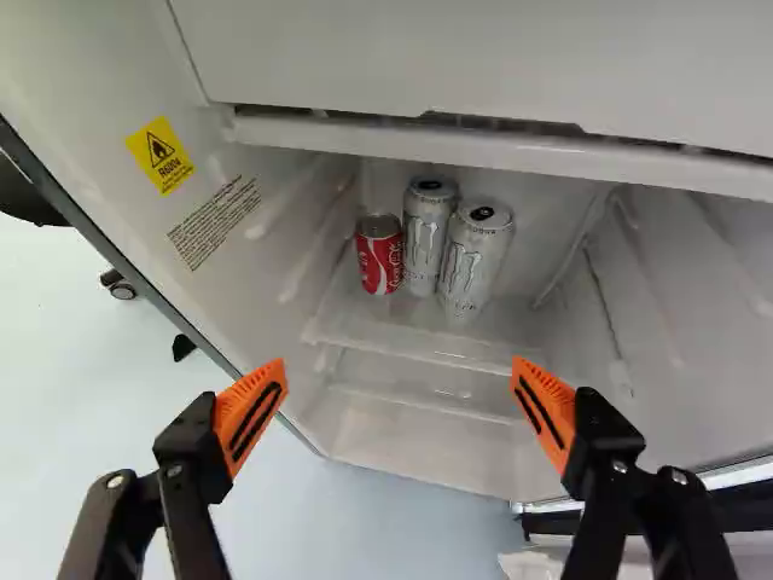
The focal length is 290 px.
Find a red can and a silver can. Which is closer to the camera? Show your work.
Red can: pixel (379, 230), depth: about 33.8 cm
Silver can: pixel (430, 198), depth: about 29.1 cm
Depths: 29.1 < 33.8
Closer: silver can
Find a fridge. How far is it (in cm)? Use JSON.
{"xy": [612, 120], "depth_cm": 13.9}
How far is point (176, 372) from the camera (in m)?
0.750
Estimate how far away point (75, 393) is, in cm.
70.5
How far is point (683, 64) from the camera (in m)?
0.116
